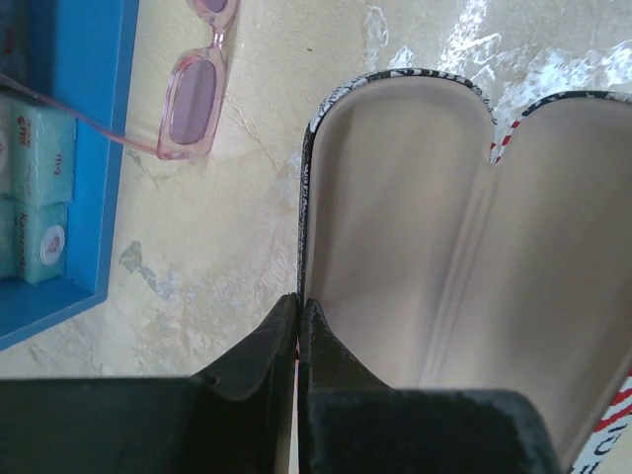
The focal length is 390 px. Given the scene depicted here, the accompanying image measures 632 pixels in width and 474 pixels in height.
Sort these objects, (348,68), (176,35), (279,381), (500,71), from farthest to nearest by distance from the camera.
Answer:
(176,35) → (348,68) → (500,71) → (279,381)

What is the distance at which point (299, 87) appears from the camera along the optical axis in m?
0.223

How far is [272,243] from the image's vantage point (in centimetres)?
25.9

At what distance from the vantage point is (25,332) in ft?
0.901

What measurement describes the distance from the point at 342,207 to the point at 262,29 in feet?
0.492

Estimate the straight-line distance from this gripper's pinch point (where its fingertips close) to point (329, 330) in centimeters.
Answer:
4.4

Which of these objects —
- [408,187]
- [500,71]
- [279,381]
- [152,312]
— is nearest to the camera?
[279,381]

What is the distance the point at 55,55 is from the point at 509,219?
309mm

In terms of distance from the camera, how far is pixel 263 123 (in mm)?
238

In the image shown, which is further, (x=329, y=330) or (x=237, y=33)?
(x=237, y=33)

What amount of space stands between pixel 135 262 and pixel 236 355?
260 millimetres

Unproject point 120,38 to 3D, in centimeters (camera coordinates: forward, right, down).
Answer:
(24.6, -13.0, -13.1)

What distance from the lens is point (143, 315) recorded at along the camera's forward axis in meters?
0.326

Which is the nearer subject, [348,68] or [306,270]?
[306,270]

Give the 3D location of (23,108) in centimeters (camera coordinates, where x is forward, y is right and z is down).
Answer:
(25.4, -20.0, -8.8)

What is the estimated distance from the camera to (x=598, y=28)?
168 mm

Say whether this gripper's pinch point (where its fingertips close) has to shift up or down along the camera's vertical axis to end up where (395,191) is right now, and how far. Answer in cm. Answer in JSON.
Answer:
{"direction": "up", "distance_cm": 4.1}

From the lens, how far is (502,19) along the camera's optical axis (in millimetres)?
179

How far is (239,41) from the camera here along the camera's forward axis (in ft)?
0.750

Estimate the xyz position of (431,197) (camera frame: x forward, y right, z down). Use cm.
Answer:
(13.4, 3.8, -1.5)

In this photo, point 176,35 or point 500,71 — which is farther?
point 176,35

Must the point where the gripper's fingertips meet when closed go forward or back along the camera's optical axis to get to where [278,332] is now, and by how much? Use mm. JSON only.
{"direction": "back", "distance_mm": 46}

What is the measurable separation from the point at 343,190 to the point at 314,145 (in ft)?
0.074

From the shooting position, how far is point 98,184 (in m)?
0.286

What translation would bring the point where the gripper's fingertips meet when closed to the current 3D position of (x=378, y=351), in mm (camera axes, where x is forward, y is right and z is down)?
(10, 31, 21)

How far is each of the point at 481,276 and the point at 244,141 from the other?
0.169 meters

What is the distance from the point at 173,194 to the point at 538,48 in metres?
0.239
